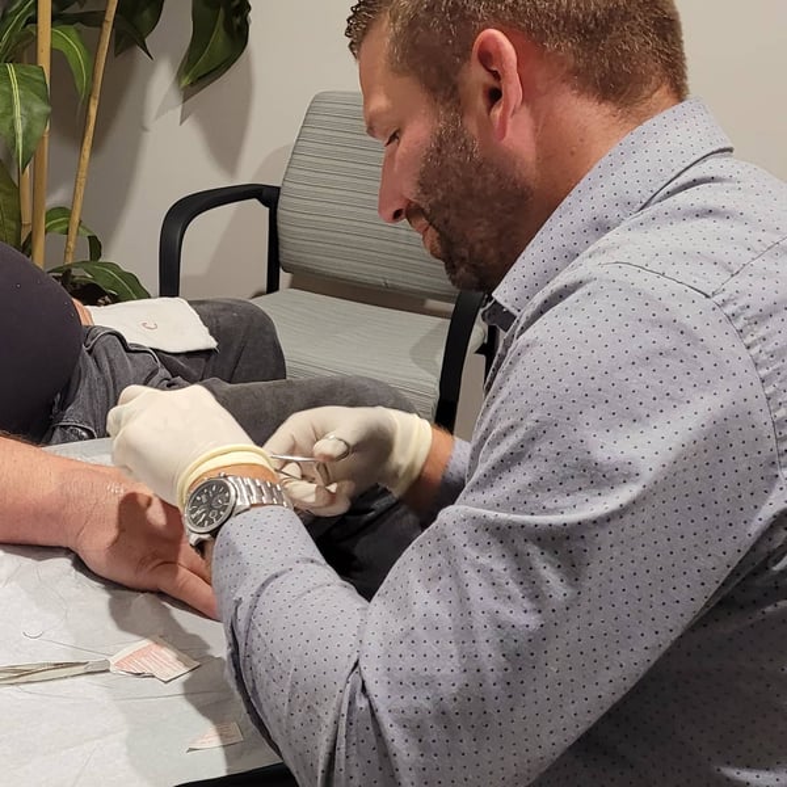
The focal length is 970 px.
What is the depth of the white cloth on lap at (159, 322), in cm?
161.1
